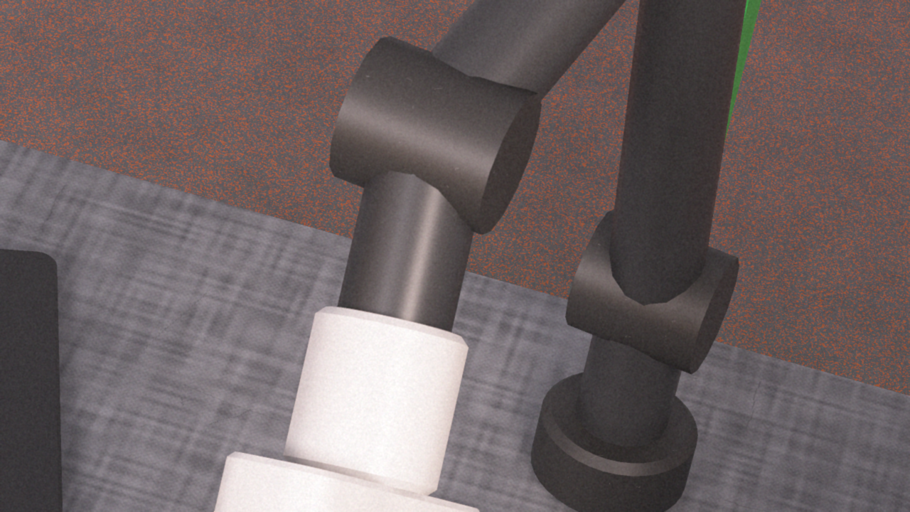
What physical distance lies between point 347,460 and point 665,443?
40.3 centimetres

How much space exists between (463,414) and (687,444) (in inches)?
4.35

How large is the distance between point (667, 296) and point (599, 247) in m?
0.04

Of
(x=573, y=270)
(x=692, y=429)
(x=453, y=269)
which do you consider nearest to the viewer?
(x=453, y=269)

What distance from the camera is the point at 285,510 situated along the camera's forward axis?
1.40 m

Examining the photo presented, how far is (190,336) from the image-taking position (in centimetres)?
186.1

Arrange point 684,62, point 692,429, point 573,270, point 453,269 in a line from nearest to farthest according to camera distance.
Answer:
point 453,269 < point 684,62 < point 692,429 < point 573,270

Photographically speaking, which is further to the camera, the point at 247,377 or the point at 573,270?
the point at 573,270

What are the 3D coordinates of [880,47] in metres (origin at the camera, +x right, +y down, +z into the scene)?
(0.406, -0.199, 3.825)

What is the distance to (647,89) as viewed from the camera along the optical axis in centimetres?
163.1

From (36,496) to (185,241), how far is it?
0.21m

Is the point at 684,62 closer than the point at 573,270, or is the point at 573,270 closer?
the point at 684,62

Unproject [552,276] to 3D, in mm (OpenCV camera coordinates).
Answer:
(84, 18, 3461)

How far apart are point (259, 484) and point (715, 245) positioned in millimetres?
2151

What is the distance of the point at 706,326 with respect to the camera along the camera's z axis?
175.1 cm

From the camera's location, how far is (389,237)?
4.715ft

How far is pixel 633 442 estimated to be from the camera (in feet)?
5.89

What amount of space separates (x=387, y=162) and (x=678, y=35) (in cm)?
19.8

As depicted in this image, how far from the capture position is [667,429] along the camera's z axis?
1810 millimetres

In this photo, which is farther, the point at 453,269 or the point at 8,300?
the point at 8,300

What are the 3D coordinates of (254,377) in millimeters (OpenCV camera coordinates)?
(-92, 56, 1845)

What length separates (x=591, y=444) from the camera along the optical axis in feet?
5.88

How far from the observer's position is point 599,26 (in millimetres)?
1476
